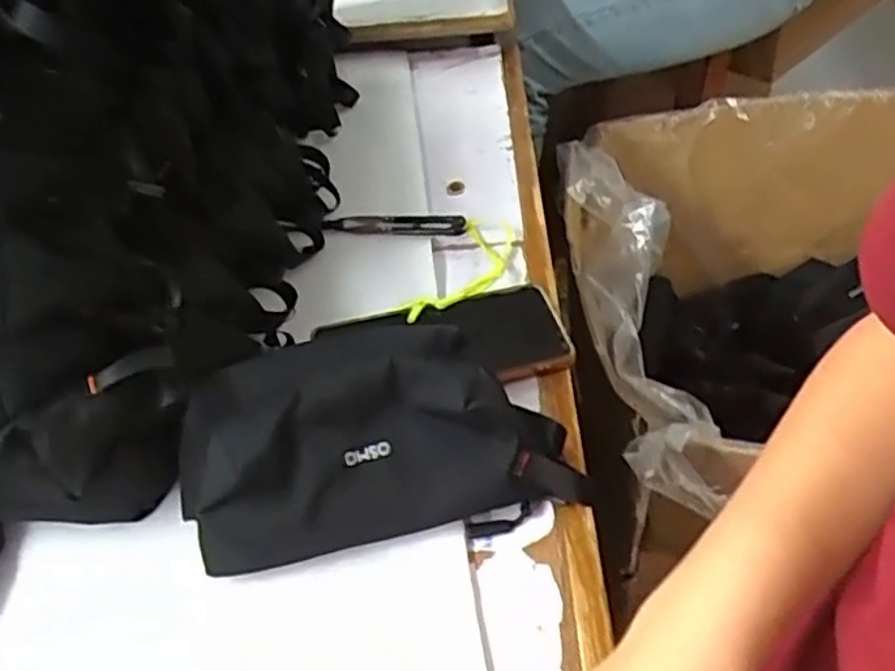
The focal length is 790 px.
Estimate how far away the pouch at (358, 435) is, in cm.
44.8
